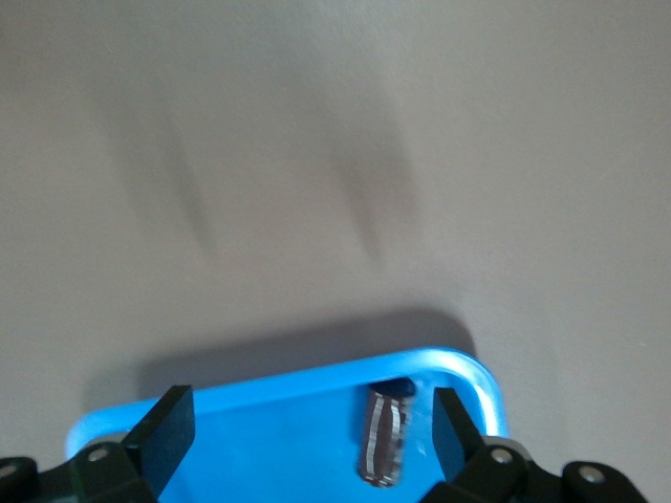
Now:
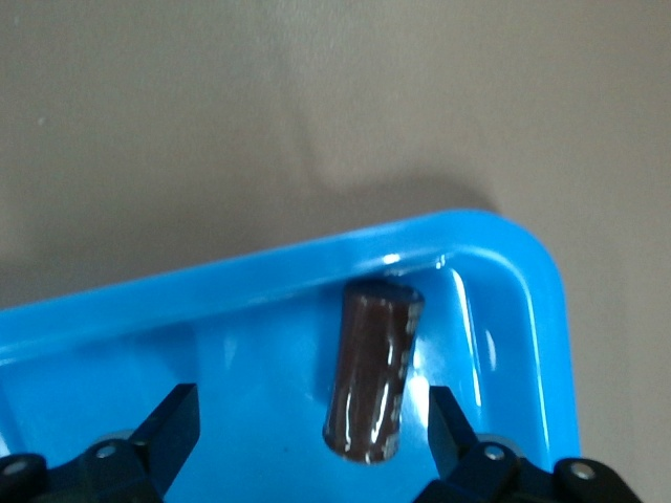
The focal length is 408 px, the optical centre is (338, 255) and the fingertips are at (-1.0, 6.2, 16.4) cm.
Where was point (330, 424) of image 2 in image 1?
[358, 463]
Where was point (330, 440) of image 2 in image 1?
[358, 471]
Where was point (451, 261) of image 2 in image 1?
[433, 374]
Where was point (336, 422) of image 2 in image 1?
[361, 462]
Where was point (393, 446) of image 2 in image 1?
[397, 478]
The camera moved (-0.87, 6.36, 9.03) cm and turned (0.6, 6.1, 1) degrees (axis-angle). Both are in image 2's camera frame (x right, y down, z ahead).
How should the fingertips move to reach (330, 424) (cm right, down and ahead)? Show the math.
Match in image 1: (358, 463)
Lens distortion: small
Without the rotation = (358, 463) rotated by (-0.6, -6.1, -1) degrees = (318, 468)
Parallax in y = 468 − 424 = 44 px
Pixels from centre = 468 − 255 = 213 px
Depth = (focal length × move down − pixels from centre × move ahead) / parallax = (408 × 6.36 − 213 × 9.03) / 44 = (2594.88 − 1923.39) / 44 = 671.49 / 44 = 15.3 cm
Right of the camera = (x − centre x) × depth / focal length = (330 − 338) × 15.3 / 408 = -0.3 cm
Down from the camera = (y − centre y) × depth / focal length = (424 − 255) × 15.3 / 408 = 6.3 cm
Offset = (right, down, depth) − fingertips = (-0.3, 6.3, 15.3) − (-1.0, 6.2, 16.4) = (0.7, 0.1, -1.1) cm
Between the fingers? yes
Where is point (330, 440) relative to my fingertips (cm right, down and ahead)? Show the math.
Match in image 1: (358, 471)
Lens distortion: small, but the parallax is too slight for a reliable depth
Depth ≈ 14.7 cm
Right of the camera = (x − centre x) × depth / focal length = (330 − 338) × 14.7 / 408 = -0.3 cm
Down from the camera = (y − centre y) × depth / focal length = (440 − 255) × 14.7 / 408 = 6.7 cm
Offset = (right, down, depth) − fingertips = (-0.3, 6.7, 14.7) − (-1.0, 6.2, 16.4) = (0.7, 0.5, -1.7) cm
Between the fingers? yes
